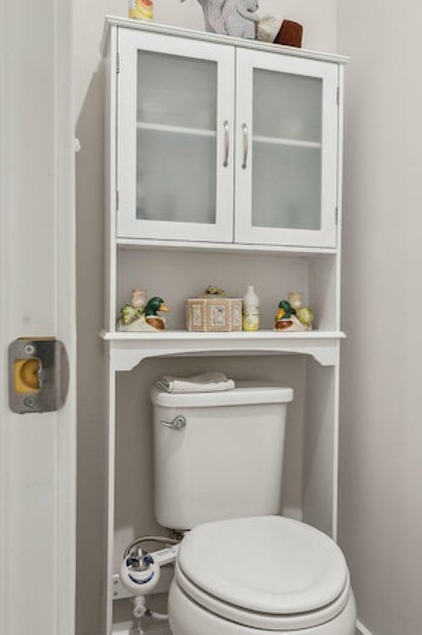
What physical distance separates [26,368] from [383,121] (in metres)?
1.39

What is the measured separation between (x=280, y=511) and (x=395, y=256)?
0.81 meters

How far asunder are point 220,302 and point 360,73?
747 mm

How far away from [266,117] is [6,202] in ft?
4.25

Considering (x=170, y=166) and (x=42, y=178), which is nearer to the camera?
(x=42, y=178)

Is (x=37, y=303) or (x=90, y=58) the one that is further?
(x=90, y=58)

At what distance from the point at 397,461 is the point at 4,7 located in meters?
1.37

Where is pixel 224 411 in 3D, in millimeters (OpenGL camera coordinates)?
(39, -235, -1645)

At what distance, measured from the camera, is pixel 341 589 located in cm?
117

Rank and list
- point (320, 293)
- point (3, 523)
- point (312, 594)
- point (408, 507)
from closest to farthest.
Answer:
point (3, 523) → point (312, 594) → point (408, 507) → point (320, 293)

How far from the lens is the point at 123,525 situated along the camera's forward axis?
1.81 meters

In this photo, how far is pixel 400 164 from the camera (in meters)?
1.56

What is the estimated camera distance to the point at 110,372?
156cm

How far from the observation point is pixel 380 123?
165 centimetres

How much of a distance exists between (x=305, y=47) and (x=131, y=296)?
912 mm

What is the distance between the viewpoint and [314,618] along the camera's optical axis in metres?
1.11

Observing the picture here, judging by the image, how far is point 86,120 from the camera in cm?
178

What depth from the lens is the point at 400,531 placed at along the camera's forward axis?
1.56 metres

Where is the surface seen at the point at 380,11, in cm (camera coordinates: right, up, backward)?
(44, 80, -165)

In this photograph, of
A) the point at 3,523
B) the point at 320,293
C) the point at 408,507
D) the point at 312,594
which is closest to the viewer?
the point at 3,523

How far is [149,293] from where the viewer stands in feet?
5.92

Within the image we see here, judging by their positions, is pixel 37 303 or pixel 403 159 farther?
pixel 403 159

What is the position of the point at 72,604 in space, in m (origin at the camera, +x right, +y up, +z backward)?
(-0.10, -0.22, -0.52)
